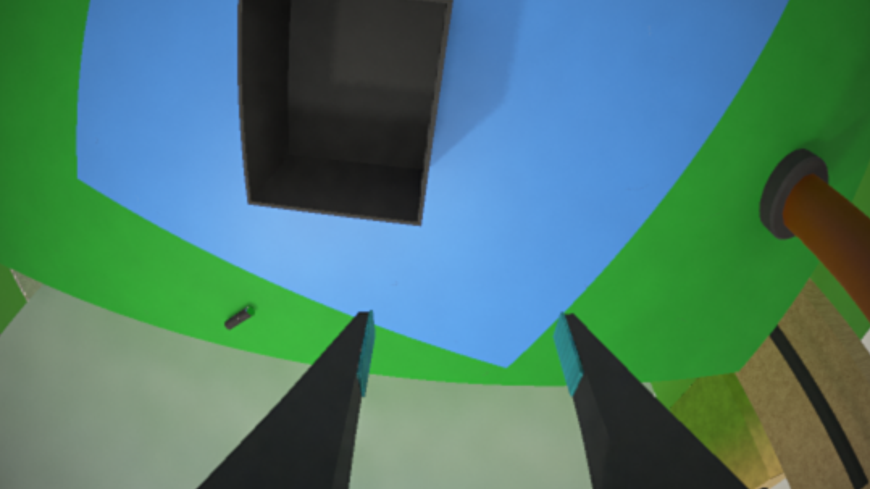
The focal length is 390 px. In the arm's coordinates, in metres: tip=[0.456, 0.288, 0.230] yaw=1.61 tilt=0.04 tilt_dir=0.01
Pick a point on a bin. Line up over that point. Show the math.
Bin: at (339, 99)
Spot straight below the gripper: (452, 128)
Offset right in the image ≈ -0.072 m
Offset up in the image ≈ 0.020 m
Image right, in the arm's axes = (cos(yaw), sin(yaw)) = (cos(1.61), sin(1.61)) = (-0.039, 0.999)
Image up, in the arm's axes = (-sin(yaw), cos(yaw)) = (-0.999, -0.039)
Move = offset right * image right + offset up * image up = -0.072 * (-0.039, 0.999) + 0.020 * (-0.999, -0.039) = (-0.017, -0.073) m
Target = tip + move = (0.456, 0.288) + (-0.017, -0.073) = (0.439, 0.215) m
Distance to move = sqrt((-0.017)^2 + (-0.073)^2) = 0.075 m
Lined up already (within 0.02 m)? 0.075 >= 0.02, so no
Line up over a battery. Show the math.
Battery: at (239, 317)
Spot straight below the gripper: (452, 128)
Offset right in the image ≈ -0.195 m
Offset up in the image ≈ -0.181 m
Image right, in the arm's axes = (cos(yaw), sin(yaw)) = (cos(1.61), sin(1.61)) = (-0.039, 0.999)
Image up, in the arm's axes = (-sin(yaw), cos(yaw)) = (-0.999, -0.039)
Move = offset right * image right + offset up * image up = -0.195 * (-0.039, 0.999) + (-0.181) * (-0.999, -0.039) = (0.188, -0.188) m
Target = tip + move = (0.456, 0.288) + (0.188, -0.188) = (0.644, 0.100) m
Distance to move = sqrt(0.188^2 + (-0.188)^2) = 0.266 m
Lined up already (within 0.02 m)? 0.266 >= 0.02, so no
